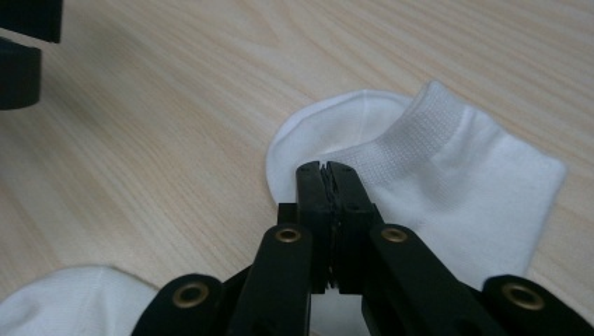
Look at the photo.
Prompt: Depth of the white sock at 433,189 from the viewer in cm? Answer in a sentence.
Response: In camera coordinates, the white sock at 433,189 has a depth of 11.2 cm.

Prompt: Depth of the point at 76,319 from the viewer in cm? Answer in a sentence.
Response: In camera coordinates, the point at 76,319 has a depth of 10.5 cm.

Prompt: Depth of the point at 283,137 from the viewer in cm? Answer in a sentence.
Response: In camera coordinates, the point at 283,137 has a depth of 13.0 cm.

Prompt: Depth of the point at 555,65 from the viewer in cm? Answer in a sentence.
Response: In camera coordinates, the point at 555,65 has a depth of 14.2 cm.

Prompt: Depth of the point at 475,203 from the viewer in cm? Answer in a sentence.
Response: In camera coordinates, the point at 475,203 has a depth of 11.5 cm.

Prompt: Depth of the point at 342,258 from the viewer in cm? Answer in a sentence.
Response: In camera coordinates, the point at 342,258 has a depth of 7.5 cm.

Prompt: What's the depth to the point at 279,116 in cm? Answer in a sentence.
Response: The distance from the camera to the point at 279,116 is 13.7 cm.

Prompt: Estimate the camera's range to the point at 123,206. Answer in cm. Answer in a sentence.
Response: The z-distance from the camera to the point at 123,206 is 12.4 cm.

